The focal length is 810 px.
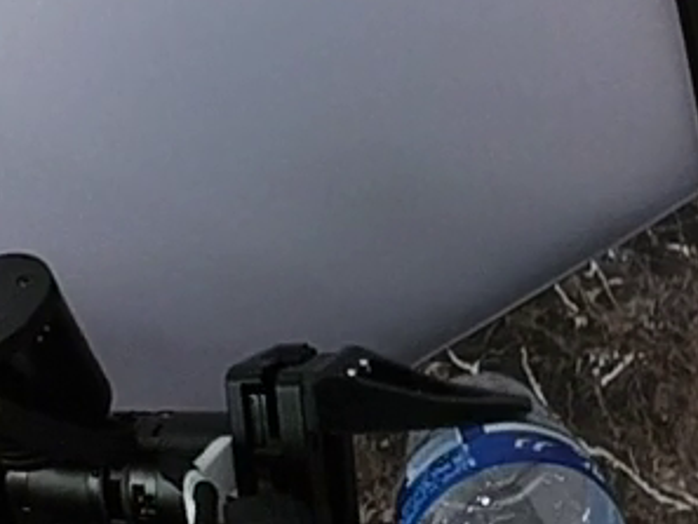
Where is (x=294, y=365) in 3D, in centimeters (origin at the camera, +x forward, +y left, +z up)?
(28.6, 1.9, -3.7)

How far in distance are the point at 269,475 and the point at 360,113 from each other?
1.447ft

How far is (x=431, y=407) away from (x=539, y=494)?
0.222 ft

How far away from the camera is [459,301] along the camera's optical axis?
780mm

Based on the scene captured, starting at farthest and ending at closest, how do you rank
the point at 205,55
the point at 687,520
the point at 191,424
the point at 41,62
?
the point at 205,55 → the point at 41,62 → the point at 687,520 → the point at 191,424

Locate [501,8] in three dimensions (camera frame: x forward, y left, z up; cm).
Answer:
(66.0, -13.0, 21.8)

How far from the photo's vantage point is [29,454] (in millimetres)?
282

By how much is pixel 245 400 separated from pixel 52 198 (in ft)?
1.31

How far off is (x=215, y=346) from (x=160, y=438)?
42.2 cm

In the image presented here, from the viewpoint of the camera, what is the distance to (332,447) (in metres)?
0.28

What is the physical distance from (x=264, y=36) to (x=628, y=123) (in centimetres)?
37.7

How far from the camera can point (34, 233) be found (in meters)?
0.61

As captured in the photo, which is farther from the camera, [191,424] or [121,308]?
[121,308]

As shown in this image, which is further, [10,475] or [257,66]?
[257,66]

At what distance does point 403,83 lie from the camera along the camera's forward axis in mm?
661

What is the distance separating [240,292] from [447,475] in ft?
1.62

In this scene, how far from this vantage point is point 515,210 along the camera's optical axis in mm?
754

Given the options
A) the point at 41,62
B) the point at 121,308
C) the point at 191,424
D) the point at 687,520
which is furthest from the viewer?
the point at 121,308

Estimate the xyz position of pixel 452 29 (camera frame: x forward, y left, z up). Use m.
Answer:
(0.654, -0.086, 0.195)

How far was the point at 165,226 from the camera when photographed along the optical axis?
649mm

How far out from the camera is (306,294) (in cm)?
72.1

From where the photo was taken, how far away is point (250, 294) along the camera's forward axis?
2.300 ft

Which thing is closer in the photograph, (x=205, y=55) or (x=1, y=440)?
(x=1, y=440)
